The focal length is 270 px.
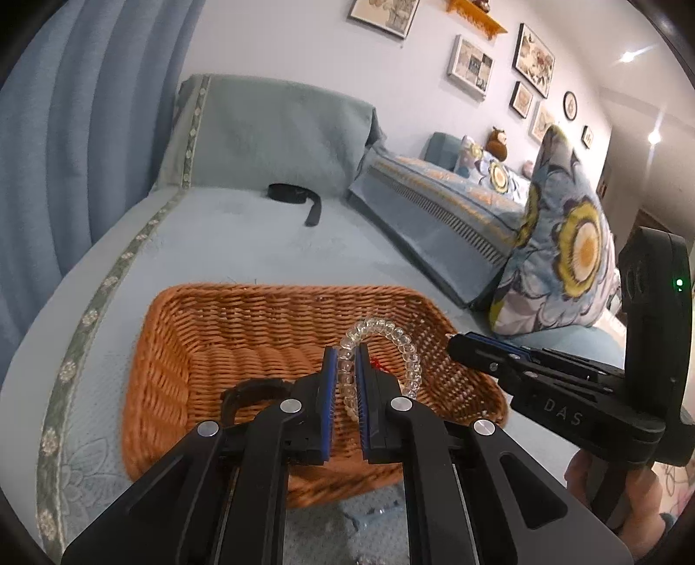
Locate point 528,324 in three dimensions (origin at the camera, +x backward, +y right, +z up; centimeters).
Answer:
(-38.1, 31.2, -6.4)

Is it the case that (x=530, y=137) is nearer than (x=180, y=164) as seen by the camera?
No

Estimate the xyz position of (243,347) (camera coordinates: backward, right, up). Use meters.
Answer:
(-0.247, -0.103, -0.060)

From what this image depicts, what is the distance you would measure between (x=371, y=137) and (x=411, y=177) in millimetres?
420

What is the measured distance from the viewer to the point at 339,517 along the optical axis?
14.1 centimetres

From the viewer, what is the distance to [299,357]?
10.06 inches

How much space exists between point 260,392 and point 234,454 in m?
0.12

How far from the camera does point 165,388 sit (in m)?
0.15

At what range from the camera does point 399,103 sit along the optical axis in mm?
1064

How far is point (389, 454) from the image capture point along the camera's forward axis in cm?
6.5

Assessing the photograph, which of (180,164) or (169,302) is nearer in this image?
(169,302)

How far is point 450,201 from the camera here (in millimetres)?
598

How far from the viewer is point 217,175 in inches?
31.96

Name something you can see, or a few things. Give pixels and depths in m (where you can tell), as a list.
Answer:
- clear coiled bracelet (387,348)
- orange wicker basket (183,348): 0.211 m

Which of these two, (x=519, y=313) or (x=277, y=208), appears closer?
(x=519, y=313)

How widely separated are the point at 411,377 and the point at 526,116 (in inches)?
80.13

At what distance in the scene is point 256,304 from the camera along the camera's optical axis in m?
0.25

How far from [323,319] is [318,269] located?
0.624 ft
